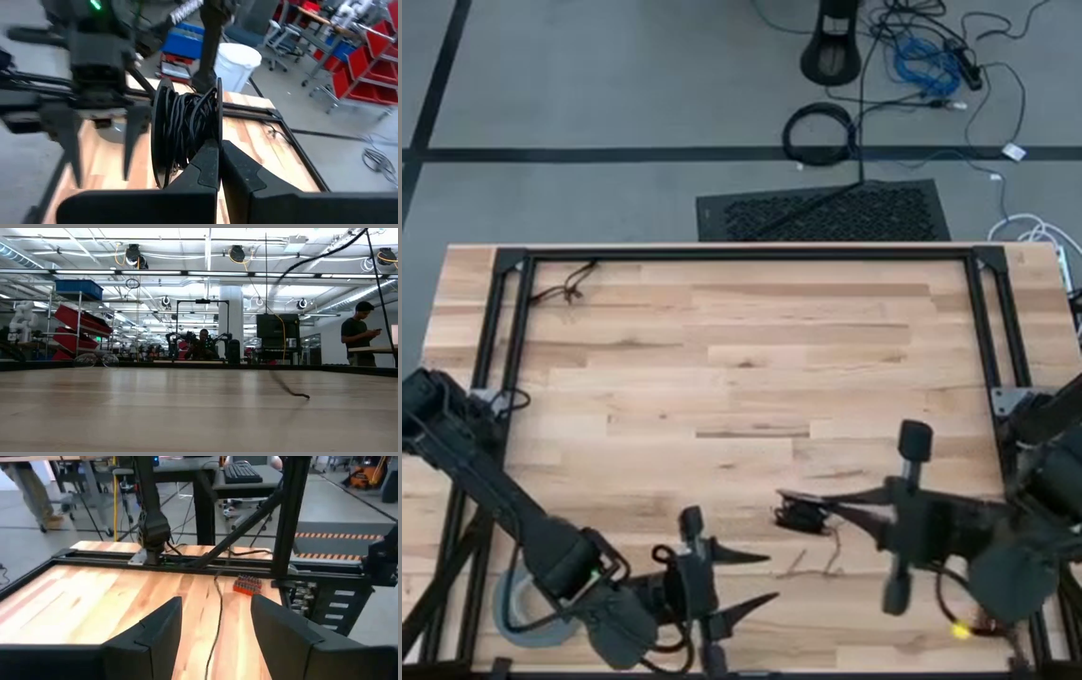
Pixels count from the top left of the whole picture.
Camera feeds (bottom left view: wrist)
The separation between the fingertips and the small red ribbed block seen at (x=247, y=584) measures 16.9 inches.
